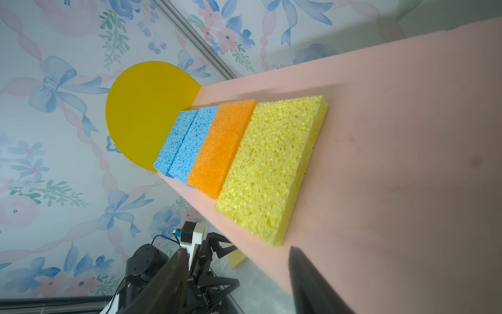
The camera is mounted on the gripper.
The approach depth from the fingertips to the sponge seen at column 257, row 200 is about 2 inches.
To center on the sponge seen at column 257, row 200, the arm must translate right.
